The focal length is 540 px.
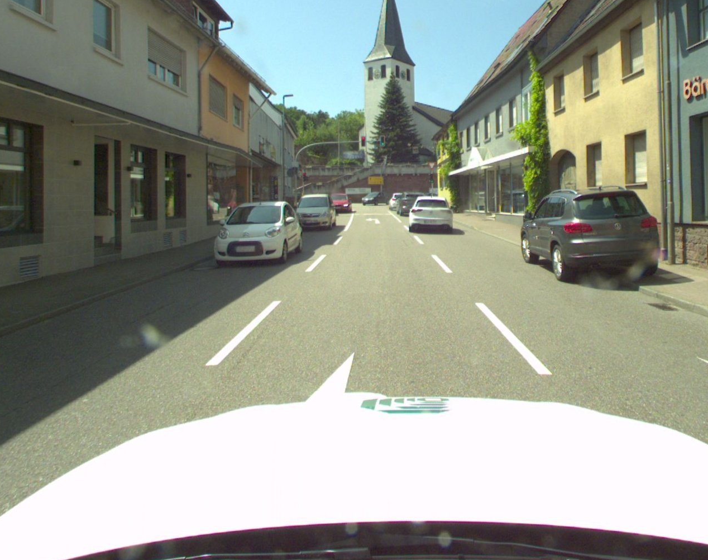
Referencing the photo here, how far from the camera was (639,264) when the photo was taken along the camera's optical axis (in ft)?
31.9

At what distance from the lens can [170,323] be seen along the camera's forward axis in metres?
7.17

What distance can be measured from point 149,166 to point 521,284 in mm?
10565

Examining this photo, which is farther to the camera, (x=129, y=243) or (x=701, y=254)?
(x=129, y=243)

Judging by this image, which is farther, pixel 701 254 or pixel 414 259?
pixel 414 259

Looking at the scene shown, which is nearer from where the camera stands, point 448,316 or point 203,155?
point 448,316

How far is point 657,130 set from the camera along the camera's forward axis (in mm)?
11235

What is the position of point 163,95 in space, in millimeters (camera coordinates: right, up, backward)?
(-5338, 5134, -15071)

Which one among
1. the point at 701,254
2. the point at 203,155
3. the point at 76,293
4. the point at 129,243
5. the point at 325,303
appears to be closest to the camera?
the point at 325,303

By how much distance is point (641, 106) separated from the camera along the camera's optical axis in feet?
38.7

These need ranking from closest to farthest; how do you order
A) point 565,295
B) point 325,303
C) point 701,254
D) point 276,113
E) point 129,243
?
1. point 325,303
2. point 565,295
3. point 701,254
4. point 129,243
5. point 276,113

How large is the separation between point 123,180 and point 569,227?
10.3 metres

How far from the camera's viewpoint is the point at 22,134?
33.7 feet

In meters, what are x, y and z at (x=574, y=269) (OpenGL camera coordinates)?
(4.06, 0.21, -9.75)

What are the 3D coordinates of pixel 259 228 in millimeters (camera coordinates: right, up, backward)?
(-2205, 1262, -13032)

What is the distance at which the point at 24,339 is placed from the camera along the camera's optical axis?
6.88 metres

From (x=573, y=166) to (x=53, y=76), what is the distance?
48.2 ft

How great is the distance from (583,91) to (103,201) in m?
13.5

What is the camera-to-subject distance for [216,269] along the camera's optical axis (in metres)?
12.5

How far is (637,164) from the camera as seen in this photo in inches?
500

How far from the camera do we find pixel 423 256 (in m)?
13.2

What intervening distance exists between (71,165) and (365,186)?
209 ft

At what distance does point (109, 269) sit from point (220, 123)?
10.3 m
